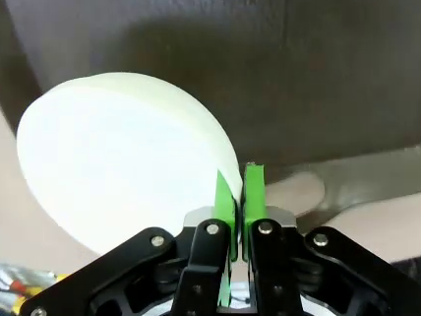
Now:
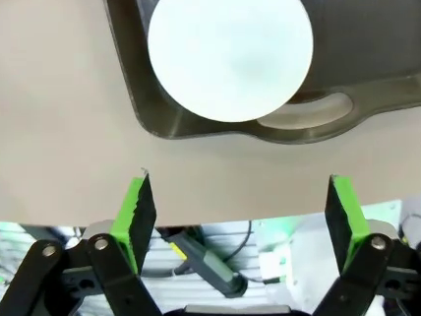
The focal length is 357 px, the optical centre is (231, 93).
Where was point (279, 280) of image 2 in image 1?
hidden
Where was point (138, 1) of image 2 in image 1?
[30, 65]
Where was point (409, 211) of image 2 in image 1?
hidden
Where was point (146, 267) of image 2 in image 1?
hidden
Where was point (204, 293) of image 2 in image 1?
hidden
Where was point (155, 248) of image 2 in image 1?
hidden
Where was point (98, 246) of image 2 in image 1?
on the gripper
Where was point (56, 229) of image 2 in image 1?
hidden
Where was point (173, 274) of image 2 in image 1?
hidden
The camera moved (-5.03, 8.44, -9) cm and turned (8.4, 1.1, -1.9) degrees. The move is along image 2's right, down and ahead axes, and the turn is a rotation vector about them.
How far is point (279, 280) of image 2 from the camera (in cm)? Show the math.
In image 1: hidden, so can't triangulate
Depth ≈ 54.9 cm
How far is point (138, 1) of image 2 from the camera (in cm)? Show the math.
In image 1: (30, 65)
Lens distortion: too large to triangulate
Depth ≈ 28.5 cm
